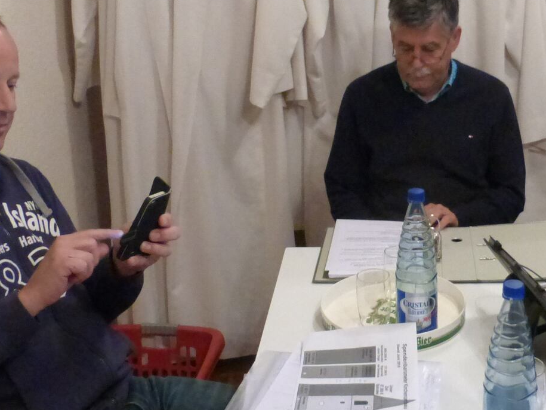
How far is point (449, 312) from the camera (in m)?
1.709
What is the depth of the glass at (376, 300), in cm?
169.6
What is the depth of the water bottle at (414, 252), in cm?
163.4
